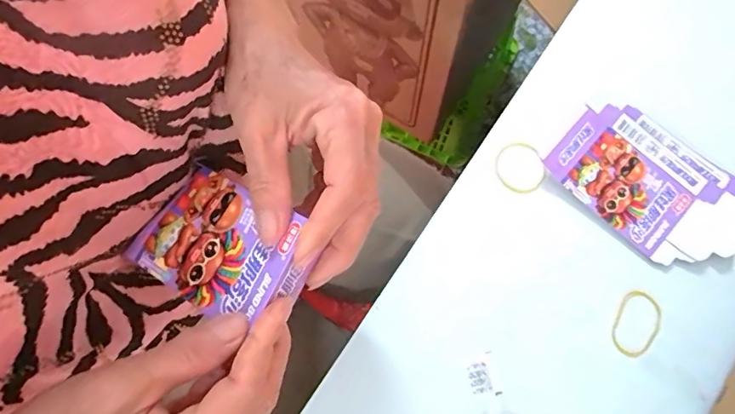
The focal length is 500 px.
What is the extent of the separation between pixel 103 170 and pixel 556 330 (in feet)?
1.065

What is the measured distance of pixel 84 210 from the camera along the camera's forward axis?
9.27 inches

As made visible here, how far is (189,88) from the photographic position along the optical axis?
229 mm

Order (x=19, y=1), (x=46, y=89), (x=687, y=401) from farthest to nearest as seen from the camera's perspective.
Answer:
(x=687, y=401) → (x=46, y=89) → (x=19, y=1)

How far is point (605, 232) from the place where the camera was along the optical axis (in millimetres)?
398

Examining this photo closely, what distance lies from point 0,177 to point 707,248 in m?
0.454

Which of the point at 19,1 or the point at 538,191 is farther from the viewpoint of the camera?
the point at 538,191

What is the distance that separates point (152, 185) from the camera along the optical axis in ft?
0.869

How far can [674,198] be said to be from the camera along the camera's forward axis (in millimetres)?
401

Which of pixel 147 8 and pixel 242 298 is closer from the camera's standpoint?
pixel 147 8

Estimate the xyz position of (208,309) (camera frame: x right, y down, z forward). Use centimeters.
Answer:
(-7.9, 5.1, 24.7)

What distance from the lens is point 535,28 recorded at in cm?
119.9

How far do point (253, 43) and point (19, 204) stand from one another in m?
0.126

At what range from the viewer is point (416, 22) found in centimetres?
63.7

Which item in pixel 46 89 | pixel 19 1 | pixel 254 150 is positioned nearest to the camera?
pixel 19 1

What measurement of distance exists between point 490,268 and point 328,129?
223 mm

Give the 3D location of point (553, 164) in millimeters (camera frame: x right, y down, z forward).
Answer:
(149, -34, 400)

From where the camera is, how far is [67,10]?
18.3 centimetres

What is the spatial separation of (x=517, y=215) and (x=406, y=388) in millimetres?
163

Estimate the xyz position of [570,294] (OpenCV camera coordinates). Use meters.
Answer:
(0.157, 0.068, 0.386)

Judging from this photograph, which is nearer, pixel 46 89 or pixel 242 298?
pixel 46 89

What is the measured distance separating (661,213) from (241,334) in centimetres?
34.1

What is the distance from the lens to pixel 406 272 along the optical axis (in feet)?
1.310
